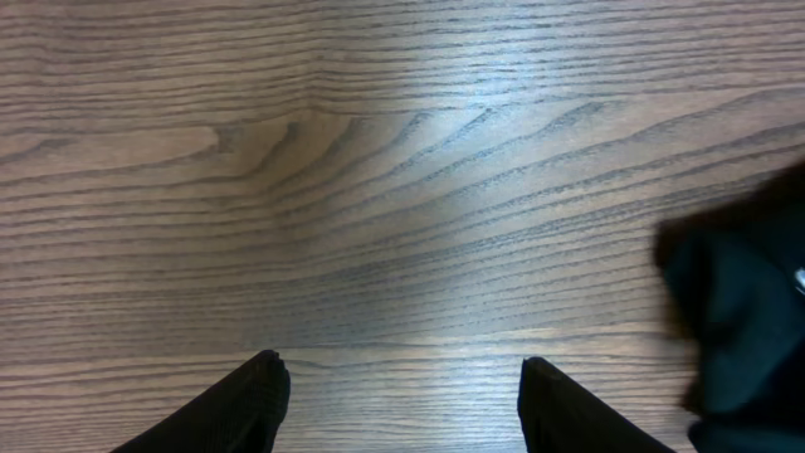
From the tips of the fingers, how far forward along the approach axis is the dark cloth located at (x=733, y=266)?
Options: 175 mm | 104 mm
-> 104 mm
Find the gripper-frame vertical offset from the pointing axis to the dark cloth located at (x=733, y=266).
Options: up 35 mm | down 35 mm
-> down 35 mm
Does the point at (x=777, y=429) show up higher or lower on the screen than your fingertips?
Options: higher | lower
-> lower
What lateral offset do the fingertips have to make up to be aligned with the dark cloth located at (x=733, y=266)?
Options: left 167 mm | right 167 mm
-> right 167 mm
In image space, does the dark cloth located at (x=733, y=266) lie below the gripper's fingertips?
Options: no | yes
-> no
